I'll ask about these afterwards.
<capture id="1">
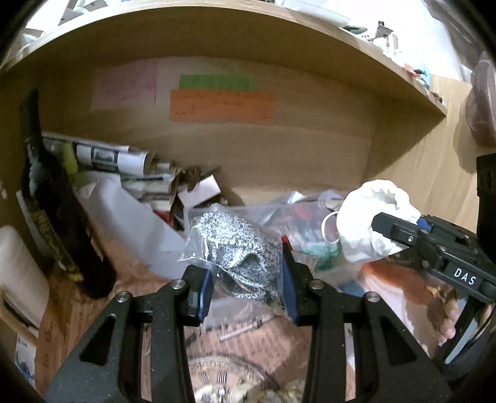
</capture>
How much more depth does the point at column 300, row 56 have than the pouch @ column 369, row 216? 7.7 cm
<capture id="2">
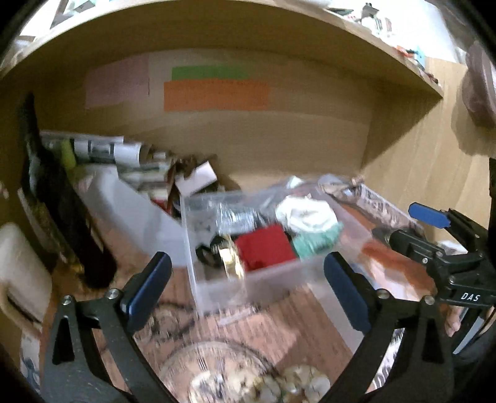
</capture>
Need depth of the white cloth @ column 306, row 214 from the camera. 31.2 cm
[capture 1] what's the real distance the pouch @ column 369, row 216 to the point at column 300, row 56 24.4 cm
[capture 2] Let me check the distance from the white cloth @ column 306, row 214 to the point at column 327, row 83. 30.5 cm
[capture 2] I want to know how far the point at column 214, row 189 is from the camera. 37.5 cm
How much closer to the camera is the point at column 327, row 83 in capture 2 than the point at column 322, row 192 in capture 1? 13.6 cm
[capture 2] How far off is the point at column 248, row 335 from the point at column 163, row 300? 11.9 cm
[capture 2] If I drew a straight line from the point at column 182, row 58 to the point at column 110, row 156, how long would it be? 21.8 cm
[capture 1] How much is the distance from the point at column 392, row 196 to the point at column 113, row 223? 33.3 cm
